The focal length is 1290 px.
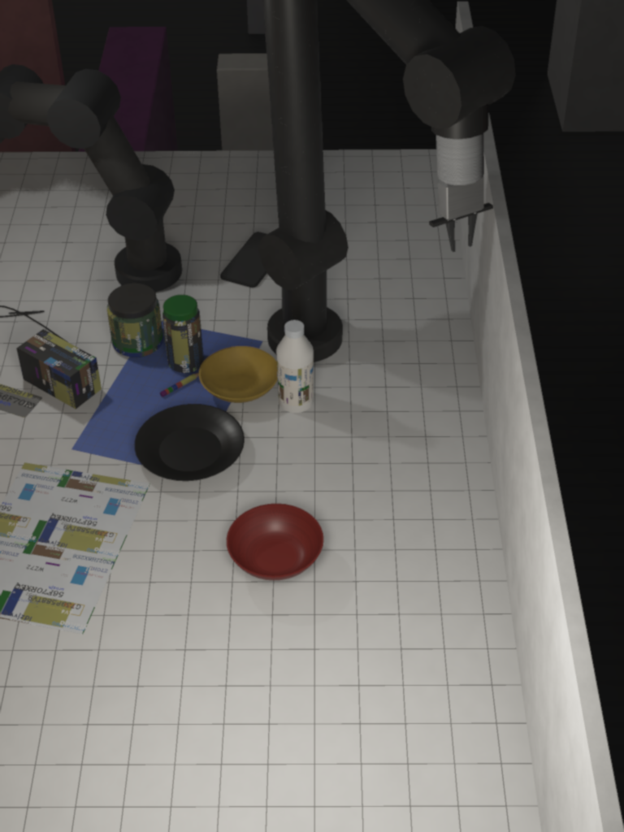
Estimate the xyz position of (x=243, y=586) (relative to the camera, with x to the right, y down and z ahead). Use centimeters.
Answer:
(-9.9, 24.6, 185.7)

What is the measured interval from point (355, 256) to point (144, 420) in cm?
57.2

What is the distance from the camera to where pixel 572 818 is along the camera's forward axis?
1.378 metres

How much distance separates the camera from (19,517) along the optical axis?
1.958 metres

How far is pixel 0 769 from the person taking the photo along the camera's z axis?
1645mm

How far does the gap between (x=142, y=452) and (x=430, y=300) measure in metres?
0.629

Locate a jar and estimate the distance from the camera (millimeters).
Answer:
(135,320), 2164 millimeters

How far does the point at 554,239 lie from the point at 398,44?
234.2 centimetres

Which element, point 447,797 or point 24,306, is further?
point 24,306

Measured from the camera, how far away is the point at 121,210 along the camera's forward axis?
88.37 inches

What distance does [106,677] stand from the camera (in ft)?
5.725

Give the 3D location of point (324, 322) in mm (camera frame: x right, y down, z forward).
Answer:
(22, -161, 2205)

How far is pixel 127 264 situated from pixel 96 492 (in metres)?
0.541

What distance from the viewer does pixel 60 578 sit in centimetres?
187.1

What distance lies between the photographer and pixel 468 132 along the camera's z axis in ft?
5.557

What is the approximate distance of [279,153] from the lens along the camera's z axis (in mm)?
1973

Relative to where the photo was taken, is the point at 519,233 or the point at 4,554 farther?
the point at 519,233

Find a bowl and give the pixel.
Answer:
(275,541)

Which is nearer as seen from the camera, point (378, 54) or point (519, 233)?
point (519, 233)
